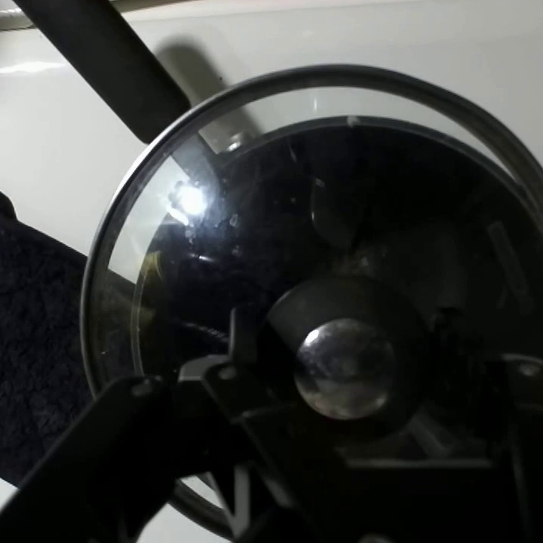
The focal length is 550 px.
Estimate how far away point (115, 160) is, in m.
0.338
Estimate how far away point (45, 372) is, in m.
0.357
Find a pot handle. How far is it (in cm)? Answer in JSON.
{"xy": [82, 25], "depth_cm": 20.5}
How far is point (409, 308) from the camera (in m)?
0.164
